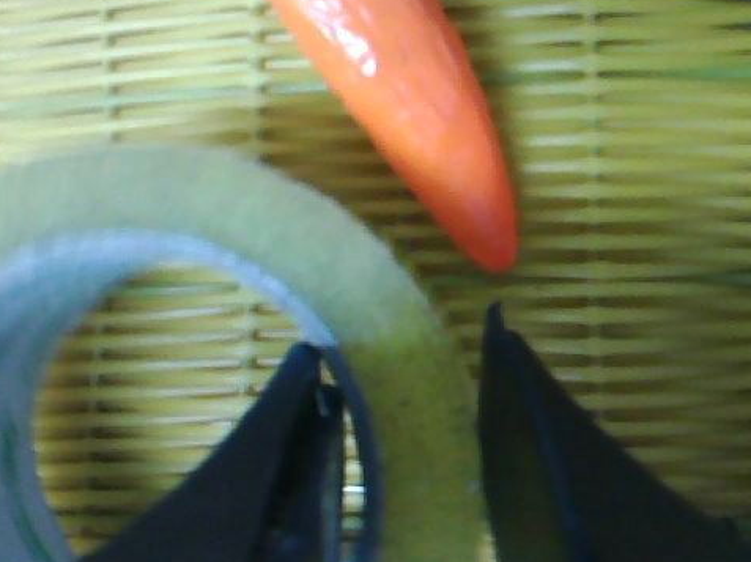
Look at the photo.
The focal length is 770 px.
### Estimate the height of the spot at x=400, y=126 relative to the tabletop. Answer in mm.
18 mm

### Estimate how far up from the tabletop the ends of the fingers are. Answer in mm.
46 mm

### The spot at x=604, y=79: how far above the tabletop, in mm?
0 mm

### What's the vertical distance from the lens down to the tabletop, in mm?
163 mm

